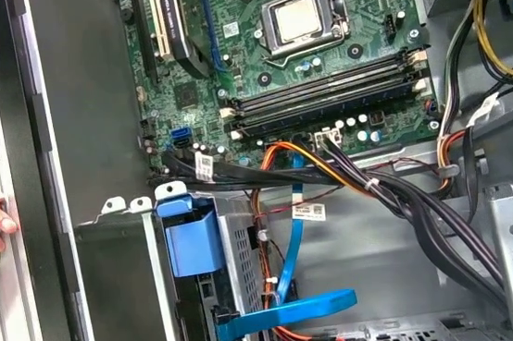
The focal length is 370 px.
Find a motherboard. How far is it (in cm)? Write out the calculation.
Location: (240, 72)
Edge pixels: (136, 83), (427, 66)
Size in pixels = sqrt((427 - 136)^2 + (83 - 66)^2) = 291 px
Actual size: about 24.8 cm
Depth = focal length * actual size / size in pixels = 370 * 24.8 / 291 = 31.5 cm
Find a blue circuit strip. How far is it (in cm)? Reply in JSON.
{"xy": [289, 268], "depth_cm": 27.0}
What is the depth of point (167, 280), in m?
0.20
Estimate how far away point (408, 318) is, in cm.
30.5
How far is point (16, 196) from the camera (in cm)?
19.4
